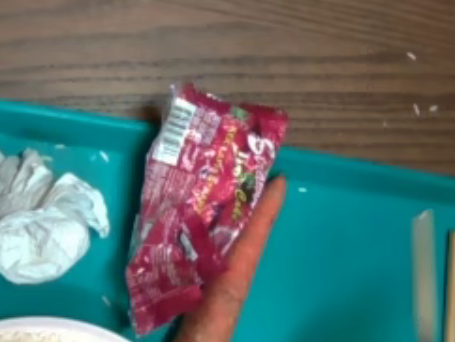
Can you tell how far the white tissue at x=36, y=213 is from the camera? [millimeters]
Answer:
Somewhere near 298 millimeters.
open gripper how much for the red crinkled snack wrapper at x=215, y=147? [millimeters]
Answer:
Somewhere near 57 millimeters.
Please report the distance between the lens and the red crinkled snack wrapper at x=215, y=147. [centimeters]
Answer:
The camera is 31.7 centimeters from the red crinkled snack wrapper at x=215, y=147.
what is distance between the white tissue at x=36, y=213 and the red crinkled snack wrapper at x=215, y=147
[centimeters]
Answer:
Around 9.8 centimeters.
